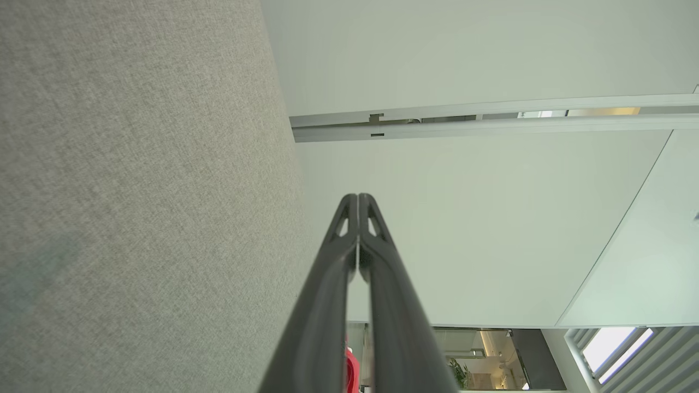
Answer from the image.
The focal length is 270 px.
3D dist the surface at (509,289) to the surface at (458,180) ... 549 millimetres.
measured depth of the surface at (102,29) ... 130 millimetres.
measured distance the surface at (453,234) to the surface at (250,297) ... 766 millimetres.
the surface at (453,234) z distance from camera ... 879 millimetres.
